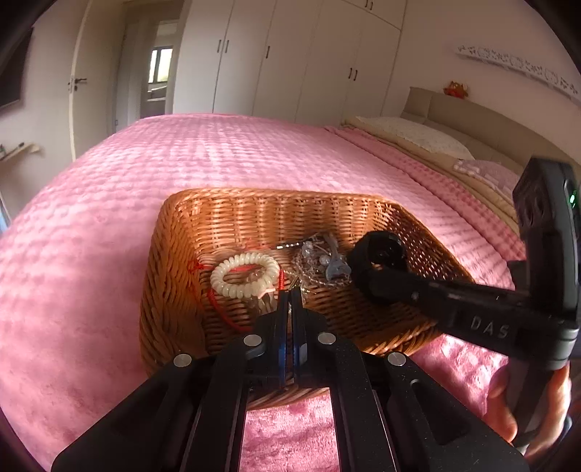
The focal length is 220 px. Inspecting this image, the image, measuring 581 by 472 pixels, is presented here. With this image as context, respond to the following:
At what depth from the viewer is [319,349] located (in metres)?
0.076

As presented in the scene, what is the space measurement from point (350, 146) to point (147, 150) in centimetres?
85.3

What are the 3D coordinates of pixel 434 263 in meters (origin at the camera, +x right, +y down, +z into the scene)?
(0.170, 0.027, 0.225)

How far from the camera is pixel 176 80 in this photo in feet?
4.306

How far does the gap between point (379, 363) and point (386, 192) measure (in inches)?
20.11

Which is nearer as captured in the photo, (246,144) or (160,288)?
(160,288)

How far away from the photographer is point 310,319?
96 mm

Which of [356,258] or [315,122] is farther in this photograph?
[315,122]

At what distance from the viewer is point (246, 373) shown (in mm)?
64

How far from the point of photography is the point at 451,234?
420 mm

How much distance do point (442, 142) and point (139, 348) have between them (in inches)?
52.66

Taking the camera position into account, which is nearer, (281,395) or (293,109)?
(281,395)

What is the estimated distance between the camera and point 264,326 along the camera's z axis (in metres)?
0.091

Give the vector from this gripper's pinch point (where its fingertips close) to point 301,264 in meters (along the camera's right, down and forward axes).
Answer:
(0.011, -0.012, 0.078)

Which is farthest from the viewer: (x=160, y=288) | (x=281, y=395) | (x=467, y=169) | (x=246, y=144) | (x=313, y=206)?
(x=467, y=169)

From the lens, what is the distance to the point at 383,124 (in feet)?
3.920

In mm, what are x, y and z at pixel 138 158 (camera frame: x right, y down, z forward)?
(-348, -188, 401)

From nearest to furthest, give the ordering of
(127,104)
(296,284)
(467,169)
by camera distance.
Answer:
(296,284) → (467,169) → (127,104)

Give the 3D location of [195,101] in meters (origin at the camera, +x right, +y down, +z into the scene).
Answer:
(-0.803, -1.175, 1.509)

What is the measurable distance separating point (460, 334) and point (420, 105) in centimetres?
199.5

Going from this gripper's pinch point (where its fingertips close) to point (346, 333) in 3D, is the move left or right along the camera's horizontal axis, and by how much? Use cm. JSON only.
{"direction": "right", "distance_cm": 4.6}

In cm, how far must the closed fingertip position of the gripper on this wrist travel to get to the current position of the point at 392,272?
7.4

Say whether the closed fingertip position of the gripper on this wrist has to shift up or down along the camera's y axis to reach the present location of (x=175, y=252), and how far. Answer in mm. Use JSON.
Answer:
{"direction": "up", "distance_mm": 26}

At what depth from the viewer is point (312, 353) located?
77mm

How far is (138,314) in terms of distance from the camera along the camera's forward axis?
5.71 inches

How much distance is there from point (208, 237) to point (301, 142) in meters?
0.663

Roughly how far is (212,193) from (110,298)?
0.143 meters
